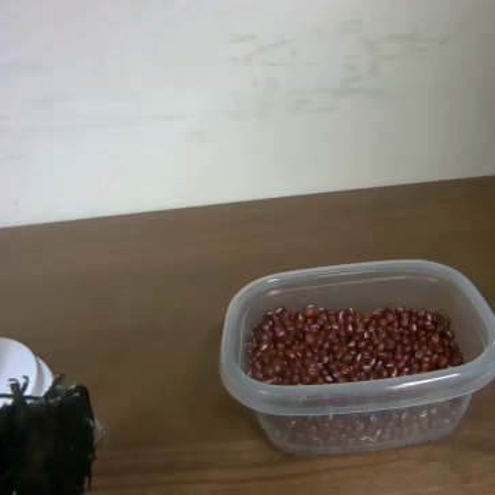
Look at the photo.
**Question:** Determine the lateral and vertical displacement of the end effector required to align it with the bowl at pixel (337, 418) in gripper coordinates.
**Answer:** Right: 1.2 cm, down: 11.5 cm

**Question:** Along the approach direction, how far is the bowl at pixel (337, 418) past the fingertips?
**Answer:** 11.0 cm

